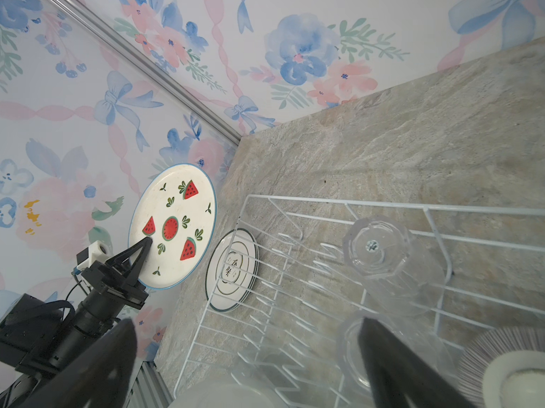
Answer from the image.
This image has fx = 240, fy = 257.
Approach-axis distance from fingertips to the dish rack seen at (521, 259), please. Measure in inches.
approx. 4.9 inches
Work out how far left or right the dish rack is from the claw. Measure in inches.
11.1 inches to the right
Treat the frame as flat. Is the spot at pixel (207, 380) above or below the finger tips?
below
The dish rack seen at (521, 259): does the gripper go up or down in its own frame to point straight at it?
down
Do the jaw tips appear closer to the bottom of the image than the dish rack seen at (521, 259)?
yes
